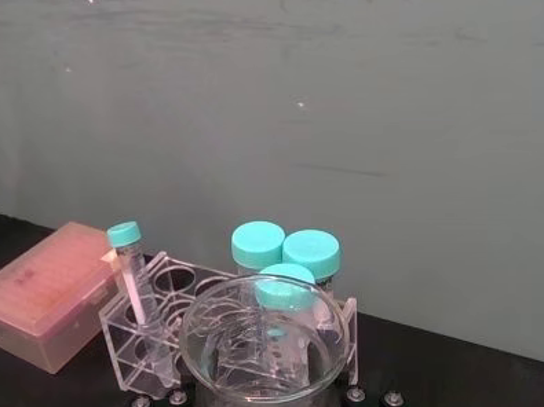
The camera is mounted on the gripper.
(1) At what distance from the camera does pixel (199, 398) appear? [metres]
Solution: 0.139 m
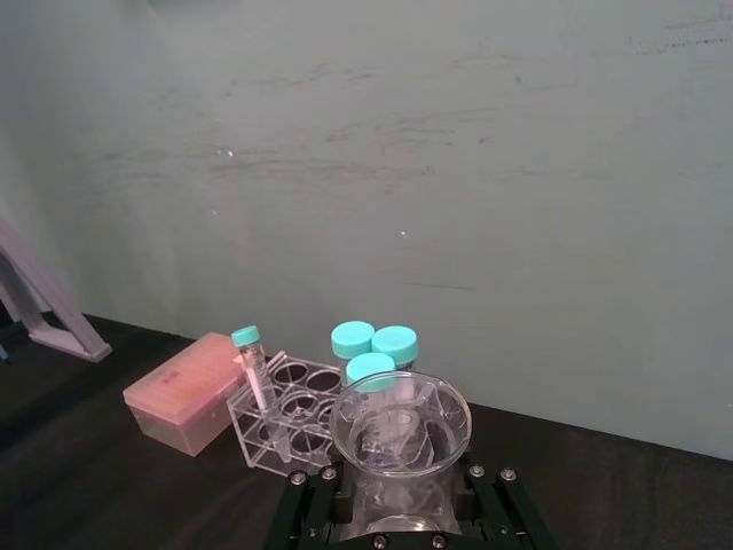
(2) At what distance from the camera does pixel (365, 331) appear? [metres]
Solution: 0.346 m
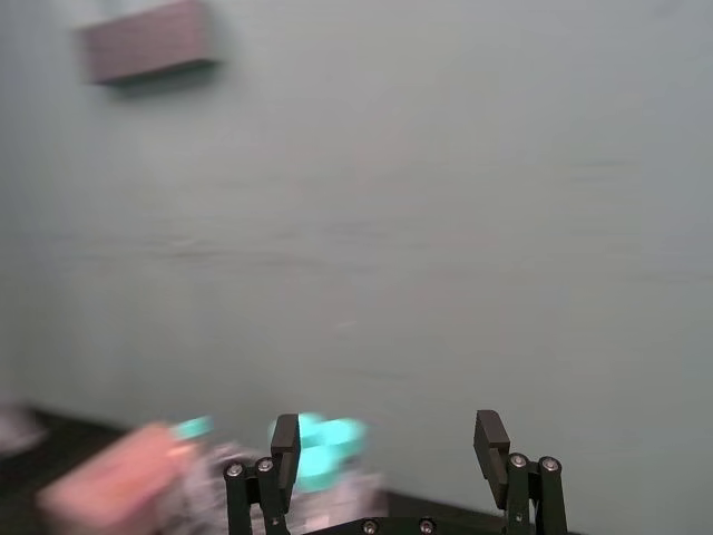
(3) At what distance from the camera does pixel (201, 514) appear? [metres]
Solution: 0.357 m
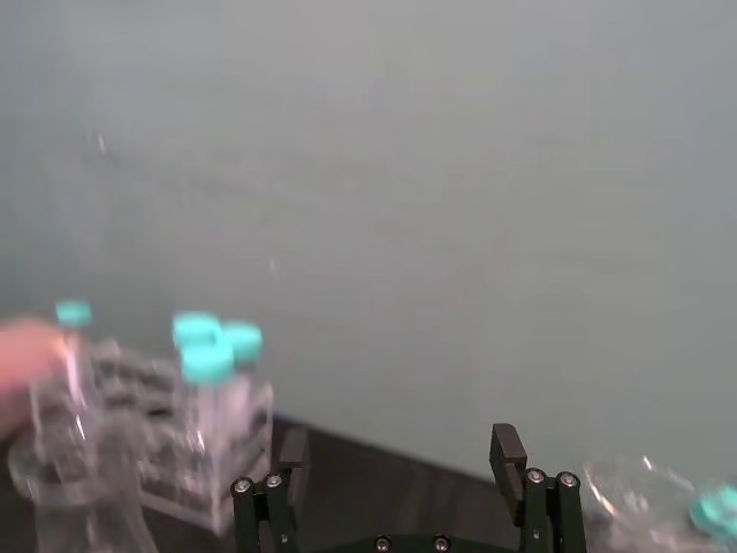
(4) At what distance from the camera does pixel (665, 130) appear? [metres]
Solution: 0.535 m
